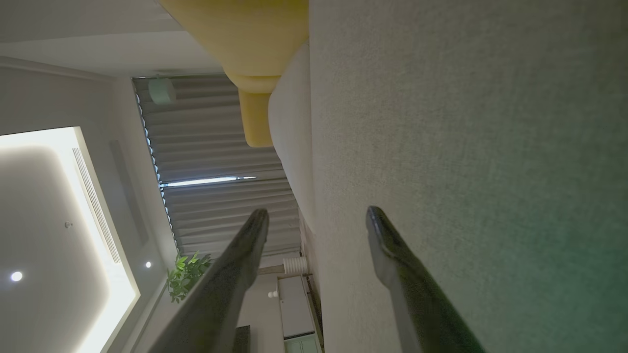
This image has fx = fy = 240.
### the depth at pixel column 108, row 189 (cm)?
Roughly 282.8 cm.

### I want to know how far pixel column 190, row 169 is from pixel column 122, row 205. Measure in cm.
Roughly 95.9 cm.

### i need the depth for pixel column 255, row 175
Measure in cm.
Roughly 377.0 cm.

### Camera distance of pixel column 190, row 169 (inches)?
Roughly 140.3 in.

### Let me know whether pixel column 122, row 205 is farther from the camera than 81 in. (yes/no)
Yes.

